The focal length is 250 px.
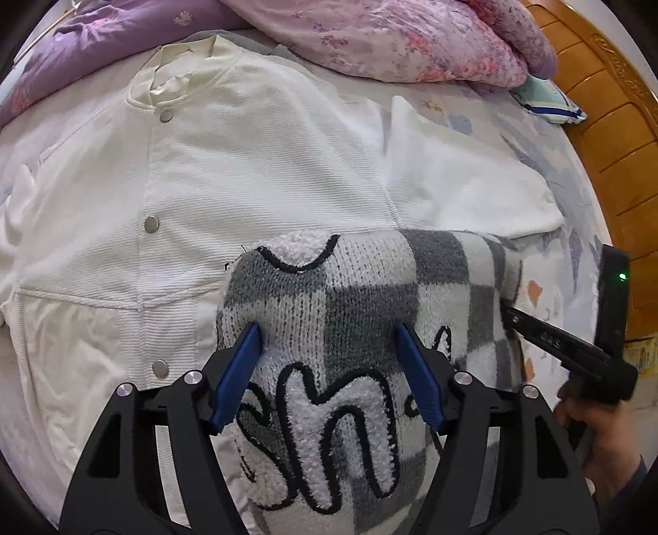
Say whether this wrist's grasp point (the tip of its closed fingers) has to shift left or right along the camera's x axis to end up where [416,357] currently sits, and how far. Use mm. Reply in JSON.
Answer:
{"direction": "right", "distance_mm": 35}

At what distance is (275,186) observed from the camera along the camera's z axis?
20.0cm

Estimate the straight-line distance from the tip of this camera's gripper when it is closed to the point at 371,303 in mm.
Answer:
29

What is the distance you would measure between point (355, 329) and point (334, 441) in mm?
60

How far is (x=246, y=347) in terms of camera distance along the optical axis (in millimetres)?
96

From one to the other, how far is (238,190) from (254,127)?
69 millimetres

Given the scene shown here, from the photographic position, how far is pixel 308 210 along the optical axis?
0.20m

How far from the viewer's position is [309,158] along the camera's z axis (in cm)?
21.2

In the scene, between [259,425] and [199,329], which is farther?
[199,329]

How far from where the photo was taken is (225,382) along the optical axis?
73mm

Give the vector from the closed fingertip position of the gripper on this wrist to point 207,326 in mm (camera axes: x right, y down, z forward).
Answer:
(-85, 7, 31)

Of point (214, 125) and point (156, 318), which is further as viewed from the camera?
point (214, 125)

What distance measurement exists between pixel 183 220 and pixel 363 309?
15.3cm

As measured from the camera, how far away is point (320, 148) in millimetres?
216

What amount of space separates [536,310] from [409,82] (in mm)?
392

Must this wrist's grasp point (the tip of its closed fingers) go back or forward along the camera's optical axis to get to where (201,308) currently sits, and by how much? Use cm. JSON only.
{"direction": "forward", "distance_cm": 3.3}

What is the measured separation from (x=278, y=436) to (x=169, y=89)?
320mm

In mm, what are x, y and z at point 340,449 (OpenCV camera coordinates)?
(7, 93, 105)

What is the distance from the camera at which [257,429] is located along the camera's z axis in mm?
108

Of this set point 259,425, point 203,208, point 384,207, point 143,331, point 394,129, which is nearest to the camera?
point 259,425

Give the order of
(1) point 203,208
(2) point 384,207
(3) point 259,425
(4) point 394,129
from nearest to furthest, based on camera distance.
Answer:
(3) point 259,425 → (1) point 203,208 → (2) point 384,207 → (4) point 394,129

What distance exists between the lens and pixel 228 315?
0.381 ft

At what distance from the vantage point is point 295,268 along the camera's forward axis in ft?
0.40

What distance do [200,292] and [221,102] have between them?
7.28 inches

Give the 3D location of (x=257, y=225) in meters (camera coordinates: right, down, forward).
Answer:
(-0.053, -0.032, 0.188)

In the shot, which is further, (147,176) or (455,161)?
(455,161)

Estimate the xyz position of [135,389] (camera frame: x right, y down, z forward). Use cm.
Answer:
(-6.6, 4.2, 6.0)
